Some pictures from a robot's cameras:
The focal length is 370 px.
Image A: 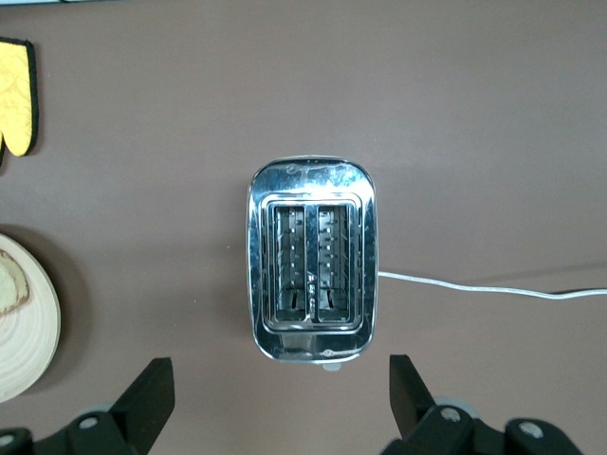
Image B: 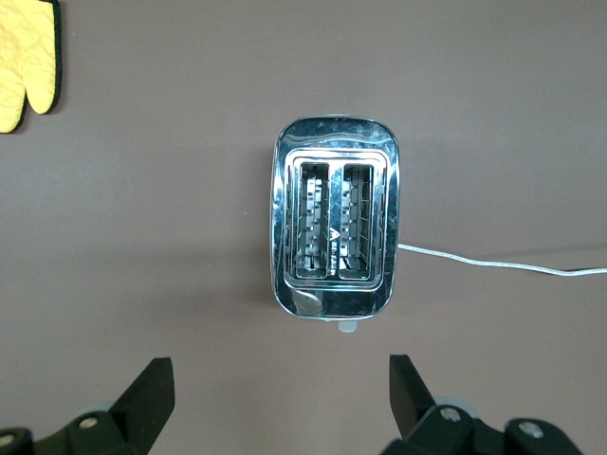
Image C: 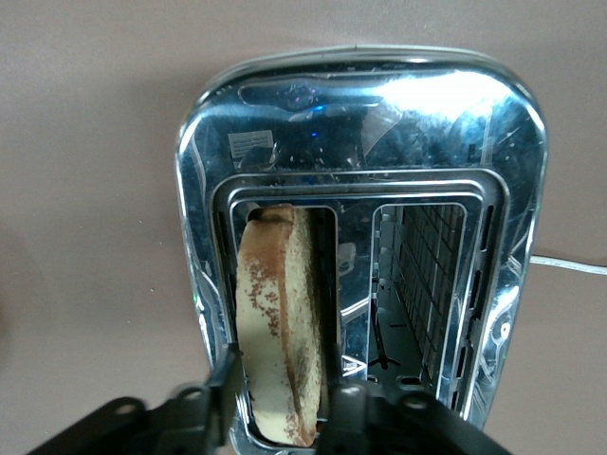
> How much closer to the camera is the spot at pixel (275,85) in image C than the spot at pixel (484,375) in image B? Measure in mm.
511 millimetres
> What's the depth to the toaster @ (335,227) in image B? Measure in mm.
442 millimetres
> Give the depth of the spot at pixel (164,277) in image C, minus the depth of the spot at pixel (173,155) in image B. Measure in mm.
-232 millimetres
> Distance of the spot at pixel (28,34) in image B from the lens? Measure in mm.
580 millimetres
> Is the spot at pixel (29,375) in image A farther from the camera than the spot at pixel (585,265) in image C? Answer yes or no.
yes
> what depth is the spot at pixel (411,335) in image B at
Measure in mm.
633 millimetres
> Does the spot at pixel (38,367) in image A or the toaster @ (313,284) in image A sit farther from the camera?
the spot at pixel (38,367) in image A
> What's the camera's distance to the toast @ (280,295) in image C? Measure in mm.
127 millimetres
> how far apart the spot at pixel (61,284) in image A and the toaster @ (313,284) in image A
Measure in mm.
467 millimetres
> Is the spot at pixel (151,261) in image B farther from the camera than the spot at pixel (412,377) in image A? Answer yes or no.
yes
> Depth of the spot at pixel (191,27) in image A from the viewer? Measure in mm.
585 millimetres
